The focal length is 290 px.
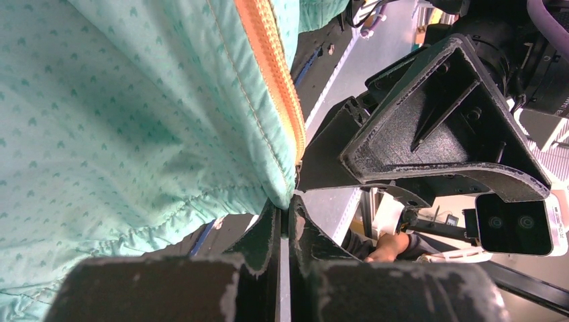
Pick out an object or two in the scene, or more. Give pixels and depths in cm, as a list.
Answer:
- orange zipper tape (268, 74): 9.3 cm

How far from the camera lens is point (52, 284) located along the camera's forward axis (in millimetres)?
128

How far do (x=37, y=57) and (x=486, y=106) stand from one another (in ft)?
0.625

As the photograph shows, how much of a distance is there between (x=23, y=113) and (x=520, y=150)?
0.719ft

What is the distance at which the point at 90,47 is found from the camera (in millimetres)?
109

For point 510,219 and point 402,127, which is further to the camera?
point 510,219

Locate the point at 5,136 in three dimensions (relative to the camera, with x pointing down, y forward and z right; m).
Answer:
(-0.009, 0.103, -0.102)

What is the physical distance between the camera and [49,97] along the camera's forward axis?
0.109 meters

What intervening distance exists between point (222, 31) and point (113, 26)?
0.047 m

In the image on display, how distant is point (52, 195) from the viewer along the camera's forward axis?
0.398 ft

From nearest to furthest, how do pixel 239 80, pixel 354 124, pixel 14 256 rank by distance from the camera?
pixel 239 80, pixel 14 256, pixel 354 124

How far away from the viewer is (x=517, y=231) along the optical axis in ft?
0.623

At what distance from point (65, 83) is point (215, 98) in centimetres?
5.9

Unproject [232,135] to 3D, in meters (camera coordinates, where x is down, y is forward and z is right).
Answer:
(-0.011, 0.123, -0.024)

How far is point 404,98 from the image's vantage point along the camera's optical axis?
12.7 cm

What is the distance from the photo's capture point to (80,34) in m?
0.106

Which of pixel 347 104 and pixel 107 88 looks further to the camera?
pixel 347 104

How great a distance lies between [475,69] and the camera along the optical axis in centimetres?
13.3
